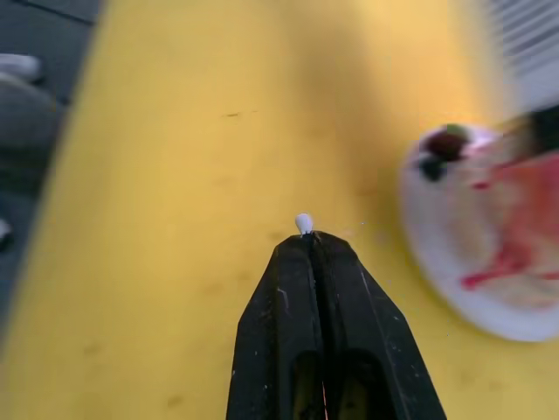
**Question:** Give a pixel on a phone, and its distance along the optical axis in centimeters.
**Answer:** Not in this picture.

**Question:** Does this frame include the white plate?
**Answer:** Yes.

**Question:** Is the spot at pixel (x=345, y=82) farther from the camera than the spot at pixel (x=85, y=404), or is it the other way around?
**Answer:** spot at pixel (x=345, y=82)

